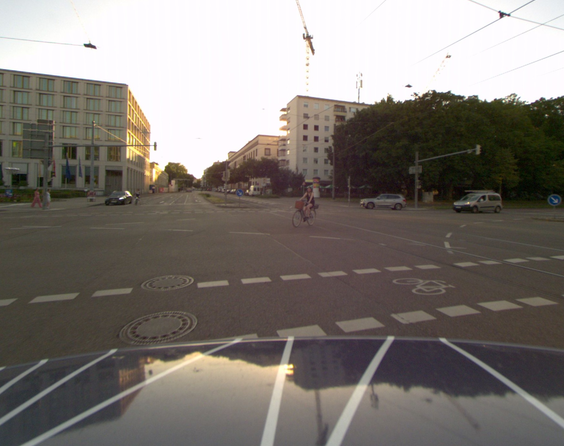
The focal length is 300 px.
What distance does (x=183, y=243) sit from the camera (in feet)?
30.0

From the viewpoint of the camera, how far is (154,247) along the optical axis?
8.50 m

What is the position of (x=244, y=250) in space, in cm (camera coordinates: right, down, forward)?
(-102, 71, 815)

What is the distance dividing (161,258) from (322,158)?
68.7 metres

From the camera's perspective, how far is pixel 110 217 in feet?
56.6

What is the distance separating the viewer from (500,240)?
10.5m

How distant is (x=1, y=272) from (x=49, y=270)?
2.95 feet

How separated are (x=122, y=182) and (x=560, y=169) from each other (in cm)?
7363

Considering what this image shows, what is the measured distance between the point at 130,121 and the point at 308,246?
66910 mm

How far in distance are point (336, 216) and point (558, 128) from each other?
52.3 meters

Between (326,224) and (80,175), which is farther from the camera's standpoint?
(80,175)

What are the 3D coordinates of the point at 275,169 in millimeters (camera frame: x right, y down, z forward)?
(-1286, -11655, 63435)

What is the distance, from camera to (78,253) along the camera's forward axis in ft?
25.9

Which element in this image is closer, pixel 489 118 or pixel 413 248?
pixel 413 248

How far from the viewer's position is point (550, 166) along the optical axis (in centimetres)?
4369

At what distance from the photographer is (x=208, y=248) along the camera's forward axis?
8542mm

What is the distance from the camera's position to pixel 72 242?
936 centimetres

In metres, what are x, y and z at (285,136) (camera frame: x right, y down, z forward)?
(0.91, -23.21, 77.27)

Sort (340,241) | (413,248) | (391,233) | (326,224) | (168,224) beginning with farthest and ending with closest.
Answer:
1. (326,224)
2. (168,224)
3. (391,233)
4. (340,241)
5. (413,248)

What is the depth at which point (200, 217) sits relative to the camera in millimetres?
16784

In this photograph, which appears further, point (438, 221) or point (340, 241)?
point (438, 221)

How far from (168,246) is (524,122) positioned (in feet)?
181

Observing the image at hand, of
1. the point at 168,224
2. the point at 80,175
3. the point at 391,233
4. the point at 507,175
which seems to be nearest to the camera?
the point at 391,233
